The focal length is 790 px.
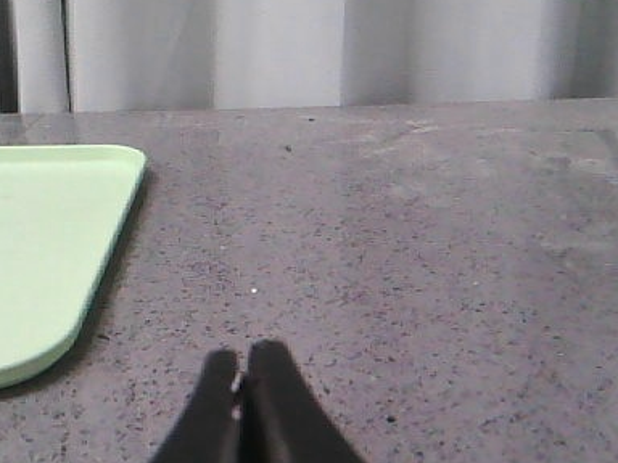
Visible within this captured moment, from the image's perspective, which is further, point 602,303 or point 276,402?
point 602,303

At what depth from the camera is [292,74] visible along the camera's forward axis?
65.3 cm

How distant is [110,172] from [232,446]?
441mm

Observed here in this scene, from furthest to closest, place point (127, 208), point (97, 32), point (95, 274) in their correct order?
1. point (97, 32)
2. point (127, 208)
3. point (95, 274)

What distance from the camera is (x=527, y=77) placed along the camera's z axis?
667mm

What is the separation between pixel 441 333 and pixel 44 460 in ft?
0.540

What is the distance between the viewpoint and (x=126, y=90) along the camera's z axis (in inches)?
25.65

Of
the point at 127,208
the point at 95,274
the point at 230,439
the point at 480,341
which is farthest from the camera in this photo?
the point at 127,208

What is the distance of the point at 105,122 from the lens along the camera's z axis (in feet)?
2.028

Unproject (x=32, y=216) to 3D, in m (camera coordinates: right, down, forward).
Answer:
(-0.157, -0.008, 0.439)

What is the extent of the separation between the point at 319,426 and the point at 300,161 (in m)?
0.448

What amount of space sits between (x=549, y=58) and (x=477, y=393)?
0.434m

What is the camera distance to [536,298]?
36.5 cm

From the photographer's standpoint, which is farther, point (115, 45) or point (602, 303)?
point (115, 45)

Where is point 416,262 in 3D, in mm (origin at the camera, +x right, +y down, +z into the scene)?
(52, 15, 395)

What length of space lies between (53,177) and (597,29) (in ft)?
1.487

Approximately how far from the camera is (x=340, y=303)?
35.8 centimetres

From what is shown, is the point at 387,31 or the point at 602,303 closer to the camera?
the point at 602,303

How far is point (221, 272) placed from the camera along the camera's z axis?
0.385 metres

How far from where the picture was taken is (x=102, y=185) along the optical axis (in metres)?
0.484

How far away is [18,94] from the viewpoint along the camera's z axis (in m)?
0.654

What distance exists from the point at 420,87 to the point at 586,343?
37.2 cm

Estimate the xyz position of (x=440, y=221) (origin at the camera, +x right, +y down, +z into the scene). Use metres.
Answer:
(0.071, -0.006, 0.443)
